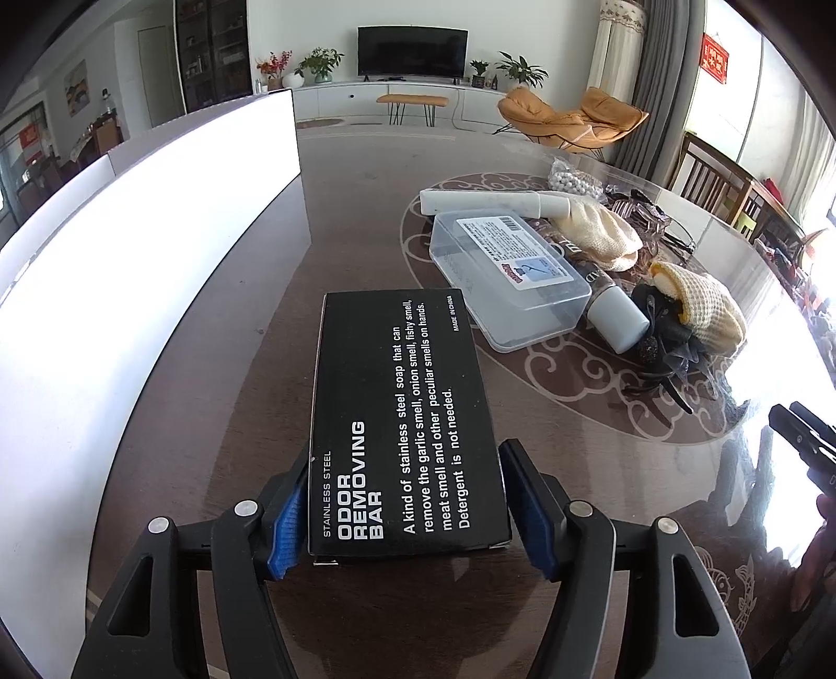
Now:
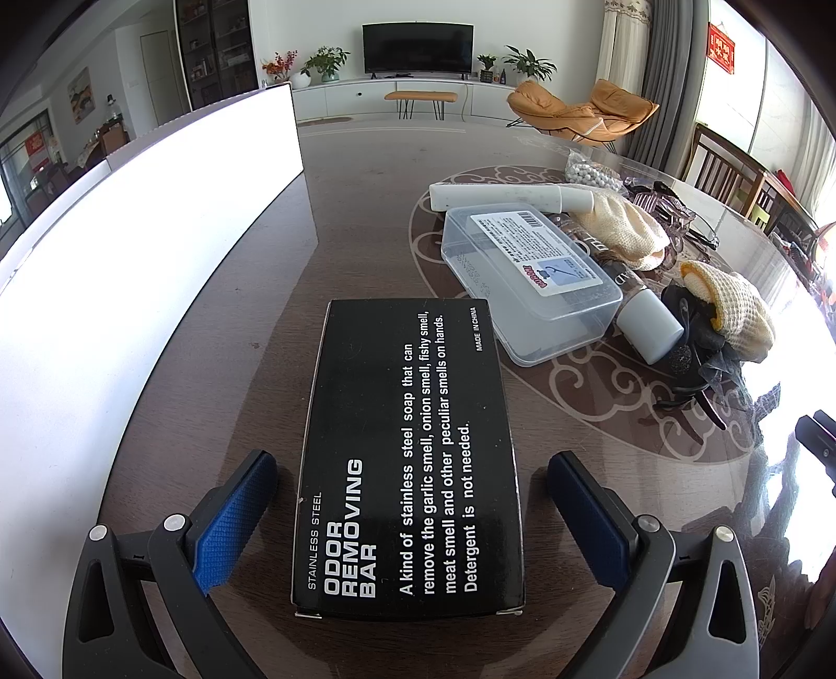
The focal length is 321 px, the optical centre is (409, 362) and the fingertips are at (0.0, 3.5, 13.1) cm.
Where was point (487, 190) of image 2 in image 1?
[472, 197]
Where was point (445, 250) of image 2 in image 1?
[433, 251]
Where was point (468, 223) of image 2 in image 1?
[455, 227]
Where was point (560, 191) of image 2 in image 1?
[539, 198]
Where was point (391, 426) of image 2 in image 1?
[386, 393]
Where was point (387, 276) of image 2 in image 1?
[378, 272]
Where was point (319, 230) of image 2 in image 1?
[314, 228]
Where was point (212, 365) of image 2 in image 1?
[219, 349]
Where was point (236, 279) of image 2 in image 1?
[240, 272]
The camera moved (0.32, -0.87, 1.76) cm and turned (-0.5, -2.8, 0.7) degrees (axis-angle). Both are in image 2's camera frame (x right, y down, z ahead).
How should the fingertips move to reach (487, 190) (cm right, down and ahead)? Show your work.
Match in image 1: (472, 197)
Lens distortion: too large to triangulate
Depth ≈ 16.7 cm
Right of the camera ≈ 4.6 cm
Down from the camera ≈ -10.2 cm
From the fingertips = (right, down, depth) - fingertips = (4.6, -10.2, 16.7) - (0.0, 3.5, 13.1) = (4.6, -13.7, 3.6) cm
If I closed now, would that point be between the fingertips? no
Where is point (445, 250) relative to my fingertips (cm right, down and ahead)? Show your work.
Match in image 1: (433, 251)
Lens distortion: small
Without the rotation = (433, 251) rotated by (0.5, 2.8, -0.7) degrees = (448, 247)
Disparity in x = 448 - 445 = 3 px, too small to triangulate
Depth ≈ 16.4 cm
Right of the camera ≈ 1.9 cm
Down from the camera ≈ -6.0 cm
From the fingertips = (right, down, depth) - fingertips = (1.9, -6.0, 16.4) - (0.0, 3.5, 13.1) = (1.9, -9.5, 3.3) cm
If I closed now, would that point be between the fingertips? no
